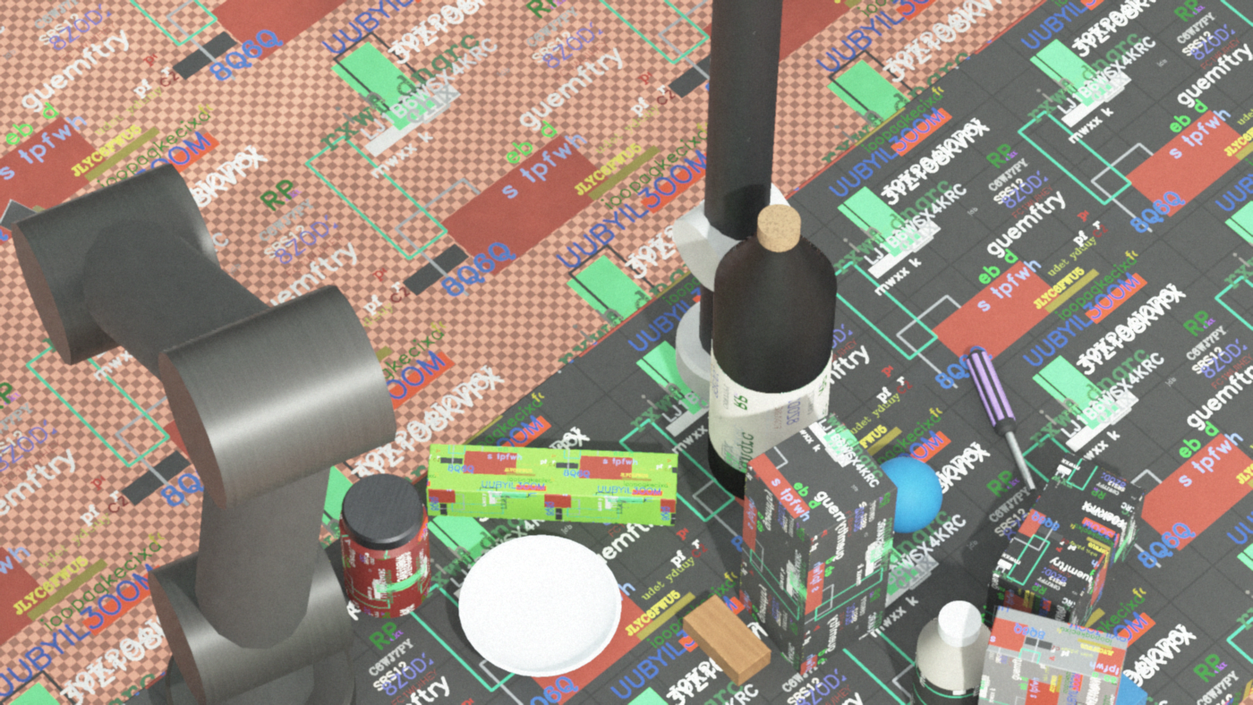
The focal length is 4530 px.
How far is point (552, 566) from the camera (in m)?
3.361
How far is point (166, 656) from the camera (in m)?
4.380
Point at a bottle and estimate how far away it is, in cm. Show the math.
Position in the image: (768, 344)
Edges: (712, 350), (832, 355)
Apparent size = sqrt((832 - 712)**2 + (355 - 350)**2) = 120 px
Real size ~ 8.6 cm
Distance = focal length * real size / apparent size = 4530 * 8.6 / 120 = 324.6 cm
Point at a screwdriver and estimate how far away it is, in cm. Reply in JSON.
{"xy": [997, 407], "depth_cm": 343.1}
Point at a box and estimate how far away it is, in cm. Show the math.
Position in the image: (816, 542)
Edges: (743, 539), (890, 547)
Apparent size = sqrt((890 - 743)**2 + (547 - 539)**2) = 147 px
Real size ~ 10.8 cm
Distance = focal length * real size / apparent size = 4530 * 10.8 / 147 = 332.8 cm
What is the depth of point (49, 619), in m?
4.401
